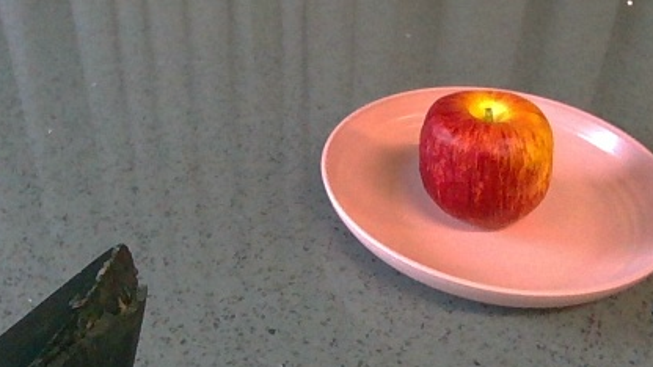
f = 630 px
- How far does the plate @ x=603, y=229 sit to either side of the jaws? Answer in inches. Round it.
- Approximately 5 inches to the right.
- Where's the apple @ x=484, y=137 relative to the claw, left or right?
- Right.
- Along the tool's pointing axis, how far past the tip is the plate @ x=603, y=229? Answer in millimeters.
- Looks like 186 millimeters.
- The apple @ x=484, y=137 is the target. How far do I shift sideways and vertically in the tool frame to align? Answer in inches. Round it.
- Move 3 inches to the right and 4 inches down.
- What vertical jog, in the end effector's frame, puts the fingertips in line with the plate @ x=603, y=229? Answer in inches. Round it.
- Shift 6 inches down.
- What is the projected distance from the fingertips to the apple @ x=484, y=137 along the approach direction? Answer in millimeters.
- 182 millimeters.
